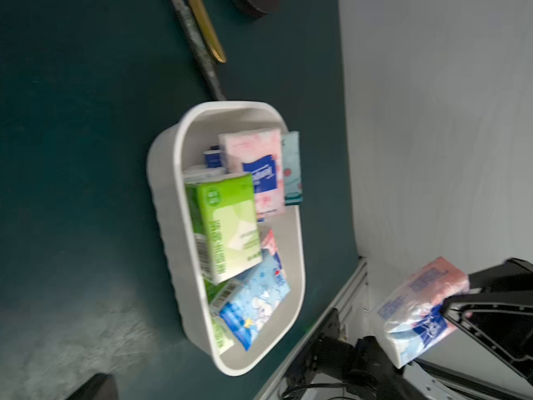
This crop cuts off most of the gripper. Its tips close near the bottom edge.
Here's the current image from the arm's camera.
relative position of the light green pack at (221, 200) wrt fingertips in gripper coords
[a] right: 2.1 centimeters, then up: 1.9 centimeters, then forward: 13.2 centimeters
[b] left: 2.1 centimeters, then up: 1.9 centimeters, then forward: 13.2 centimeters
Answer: b
